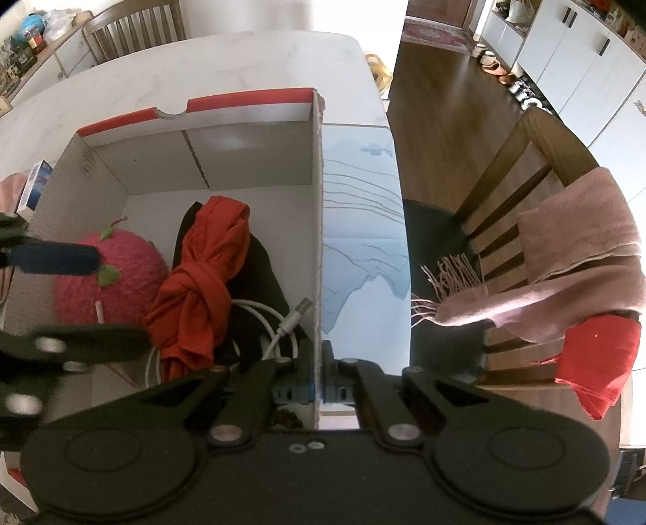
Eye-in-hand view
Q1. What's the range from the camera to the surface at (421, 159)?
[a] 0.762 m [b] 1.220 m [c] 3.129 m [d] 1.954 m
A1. [b]

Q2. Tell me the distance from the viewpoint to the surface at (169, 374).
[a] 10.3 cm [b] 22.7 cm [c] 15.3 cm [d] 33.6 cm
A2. [c]

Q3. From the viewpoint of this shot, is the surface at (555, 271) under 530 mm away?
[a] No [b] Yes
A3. [b]

